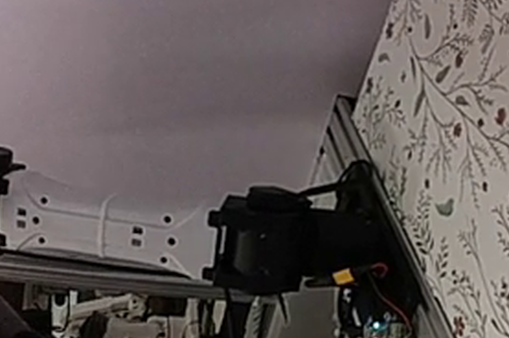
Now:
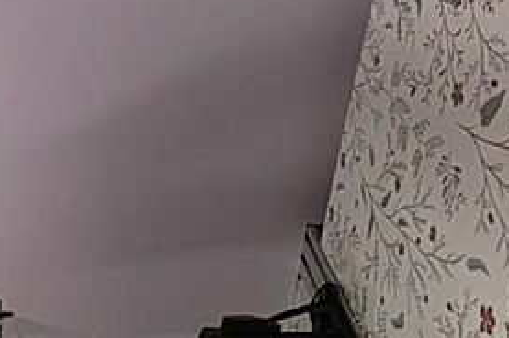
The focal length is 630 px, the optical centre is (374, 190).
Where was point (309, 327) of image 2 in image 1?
[334, 205]
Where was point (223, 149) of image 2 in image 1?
[258, 6]
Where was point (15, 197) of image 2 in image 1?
[25, 45]
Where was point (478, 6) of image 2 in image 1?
out of view
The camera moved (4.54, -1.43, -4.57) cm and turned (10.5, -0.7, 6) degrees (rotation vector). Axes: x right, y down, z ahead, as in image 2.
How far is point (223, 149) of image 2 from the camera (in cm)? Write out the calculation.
Same point in image 1: (258, 6)
Lens distortion: too large to triangulate
Depth by eye ~ 71.3 cm
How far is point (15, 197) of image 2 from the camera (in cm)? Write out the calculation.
Same point in image 1: (25, 45)
Lens distortion: too large to triangulate
Depth by eye ~ 65.5 cm
